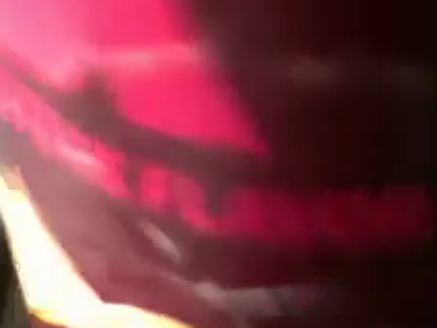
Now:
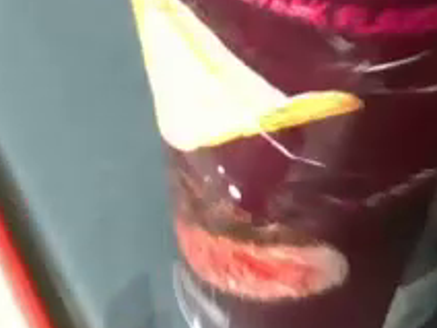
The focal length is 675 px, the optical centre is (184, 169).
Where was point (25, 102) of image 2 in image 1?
out of view
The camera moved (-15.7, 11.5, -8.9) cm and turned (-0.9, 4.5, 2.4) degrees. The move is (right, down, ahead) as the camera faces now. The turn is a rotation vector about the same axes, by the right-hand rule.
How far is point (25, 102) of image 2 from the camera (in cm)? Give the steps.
In image 1: out of view, so can't triangulate
Estimated depth ≈ 21.9 cm
